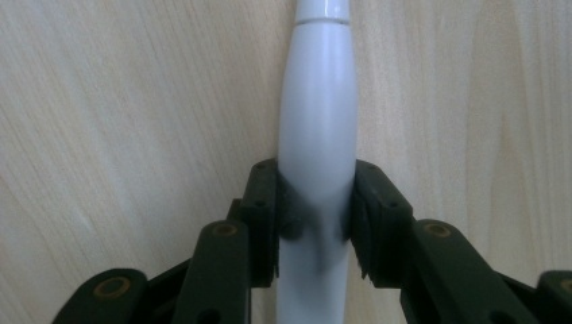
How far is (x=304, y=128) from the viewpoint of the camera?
0.271ft

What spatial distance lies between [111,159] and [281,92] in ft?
0.220

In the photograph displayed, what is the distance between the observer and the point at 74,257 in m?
0.120

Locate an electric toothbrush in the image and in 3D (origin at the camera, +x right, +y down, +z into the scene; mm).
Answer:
[317, 122], at (9, -11, 82)

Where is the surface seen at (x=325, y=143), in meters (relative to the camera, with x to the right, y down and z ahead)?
(0.012, -0.005, 0.083)

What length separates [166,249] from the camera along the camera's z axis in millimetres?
121

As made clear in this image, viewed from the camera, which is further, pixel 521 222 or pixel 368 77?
pixel 521 222

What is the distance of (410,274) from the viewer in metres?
0.070

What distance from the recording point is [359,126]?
108mm

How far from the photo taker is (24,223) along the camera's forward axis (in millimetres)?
114

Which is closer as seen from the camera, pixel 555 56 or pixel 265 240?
pixel 265 240

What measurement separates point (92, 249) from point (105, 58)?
0.249ft

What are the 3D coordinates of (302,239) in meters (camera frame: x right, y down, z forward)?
(0.006, 0.024, 0.090)

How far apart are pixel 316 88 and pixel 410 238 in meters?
0.045

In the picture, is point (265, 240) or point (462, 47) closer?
point (265, 240)

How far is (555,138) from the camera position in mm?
113

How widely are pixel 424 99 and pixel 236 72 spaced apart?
6.8 cm

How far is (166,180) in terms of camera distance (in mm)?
111
